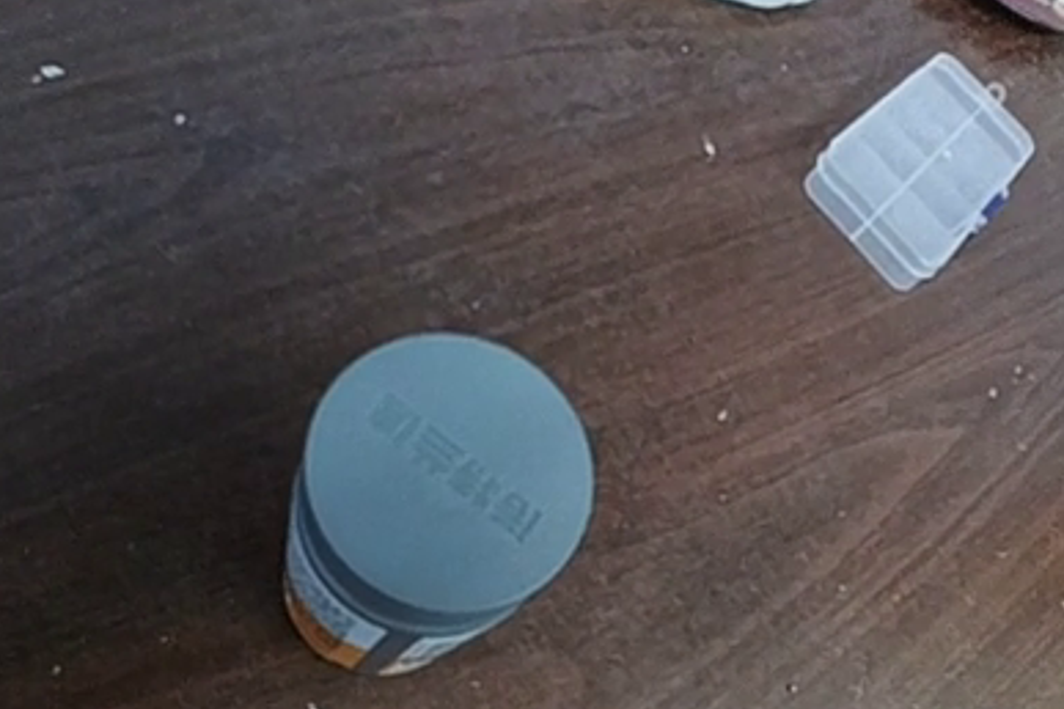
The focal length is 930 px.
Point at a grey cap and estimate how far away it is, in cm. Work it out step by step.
Pixel: (449, 454)
Edges: (345, 371), (551, 577)
Apparent span = √((551 − 345)² + (577 − 371)²) = 291 px
True span ≈ 5.1 cm
Depth = focal length × true span / apparent span = 930 × 5.1 / 291 = 16.3 cm
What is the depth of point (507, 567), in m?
0.15
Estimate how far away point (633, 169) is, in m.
0.34
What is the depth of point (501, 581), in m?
0.15
